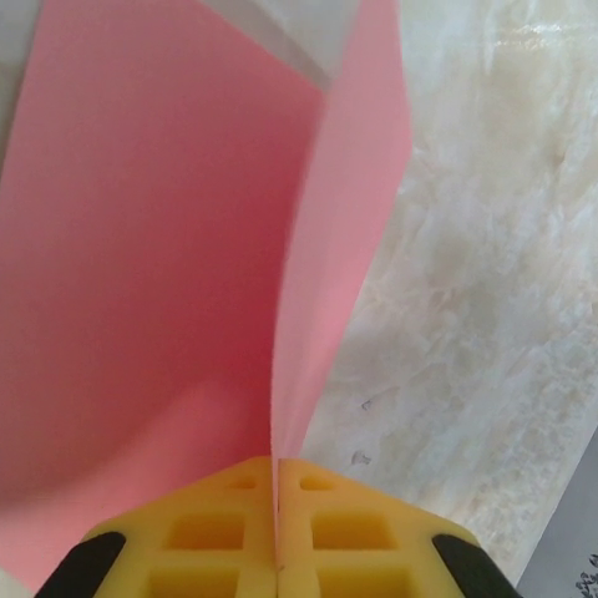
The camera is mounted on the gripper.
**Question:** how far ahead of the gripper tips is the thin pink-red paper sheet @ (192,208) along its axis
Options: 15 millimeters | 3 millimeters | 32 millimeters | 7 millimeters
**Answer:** 32 millimeters

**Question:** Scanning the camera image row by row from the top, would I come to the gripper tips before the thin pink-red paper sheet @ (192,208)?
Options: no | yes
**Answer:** no

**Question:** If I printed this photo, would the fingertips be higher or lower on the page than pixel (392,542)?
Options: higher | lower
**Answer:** higher

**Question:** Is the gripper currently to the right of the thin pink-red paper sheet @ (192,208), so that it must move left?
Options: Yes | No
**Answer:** Yes

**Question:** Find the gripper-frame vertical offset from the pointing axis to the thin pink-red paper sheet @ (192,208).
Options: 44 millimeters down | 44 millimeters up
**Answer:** 44 millimeters up

